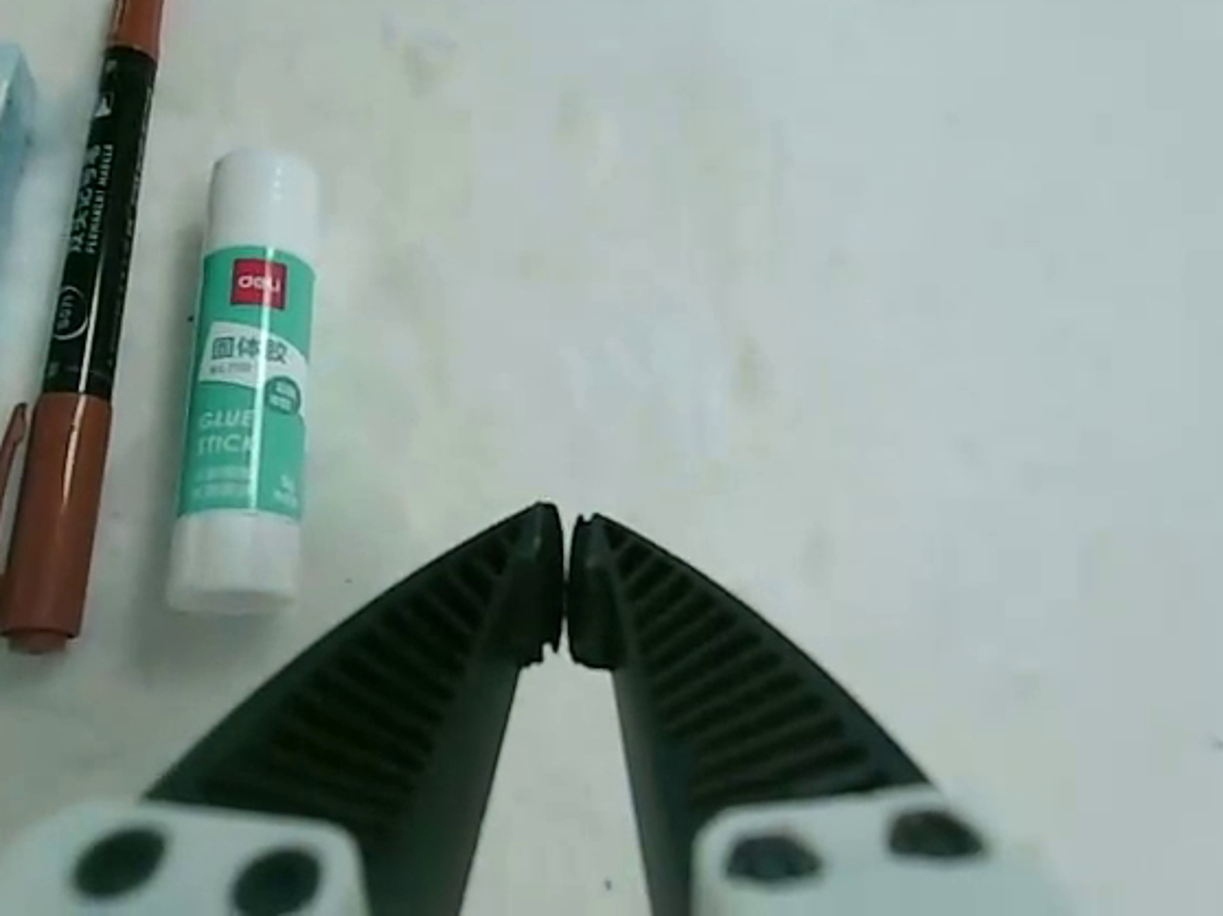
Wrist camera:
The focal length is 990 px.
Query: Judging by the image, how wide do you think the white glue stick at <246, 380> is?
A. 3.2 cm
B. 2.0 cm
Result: B. 2.0 cm
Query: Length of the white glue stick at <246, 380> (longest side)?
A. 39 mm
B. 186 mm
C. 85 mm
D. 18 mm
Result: C. 85 mm
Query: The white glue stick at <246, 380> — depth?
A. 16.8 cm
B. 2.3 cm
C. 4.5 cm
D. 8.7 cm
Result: A. 16.8 cm
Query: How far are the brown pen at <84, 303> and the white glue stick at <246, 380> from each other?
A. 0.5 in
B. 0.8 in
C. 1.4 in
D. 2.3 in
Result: C. 1.4 in
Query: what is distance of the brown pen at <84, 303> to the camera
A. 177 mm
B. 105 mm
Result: A. 177 mm
